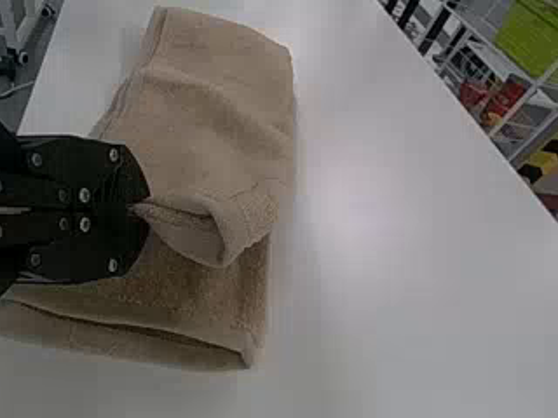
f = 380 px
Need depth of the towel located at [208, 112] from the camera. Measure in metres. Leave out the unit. 0.334
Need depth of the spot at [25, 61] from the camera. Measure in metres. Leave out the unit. 1.342
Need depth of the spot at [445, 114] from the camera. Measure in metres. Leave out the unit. 0.592
